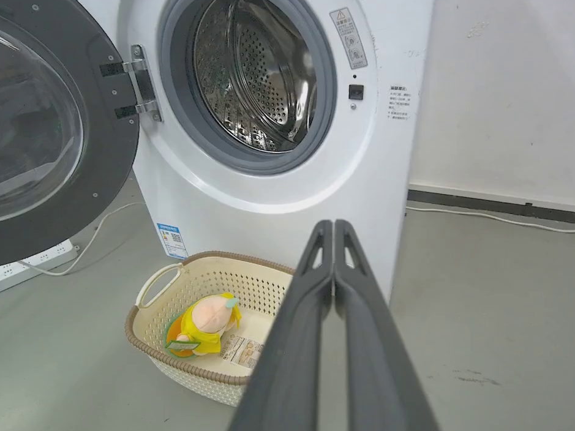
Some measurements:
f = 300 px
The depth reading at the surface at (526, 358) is 54.0 cm.
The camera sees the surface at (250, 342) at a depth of 64.3 cm.
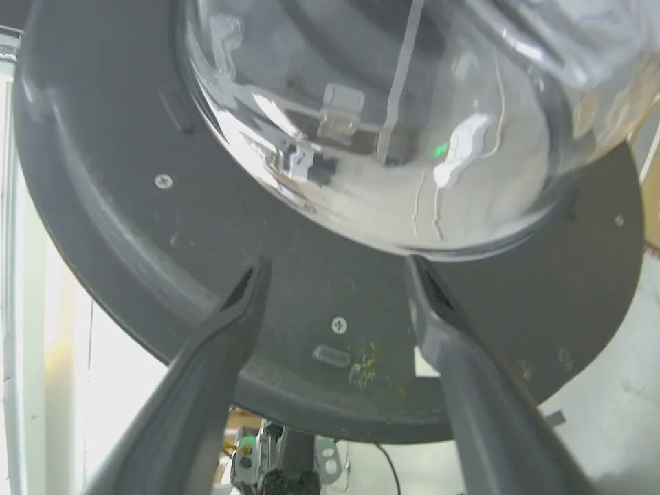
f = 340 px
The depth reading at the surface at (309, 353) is 14.6 cm.
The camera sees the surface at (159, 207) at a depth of 14.4 cm.
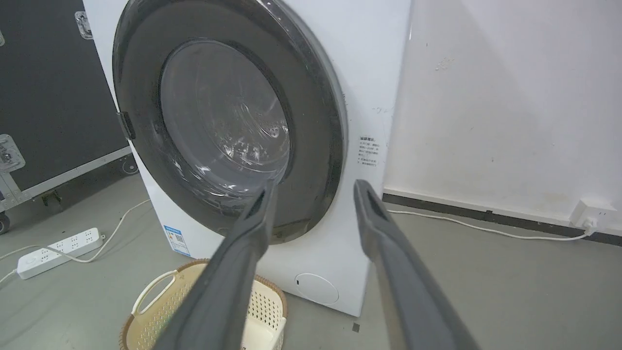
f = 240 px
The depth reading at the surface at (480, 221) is 89.9 cm.
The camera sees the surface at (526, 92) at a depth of 67.5 cm.
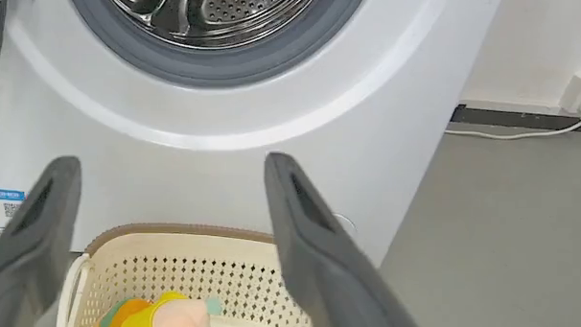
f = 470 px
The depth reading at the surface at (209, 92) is 54.9 cm.
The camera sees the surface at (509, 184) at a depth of 111.0 cm.
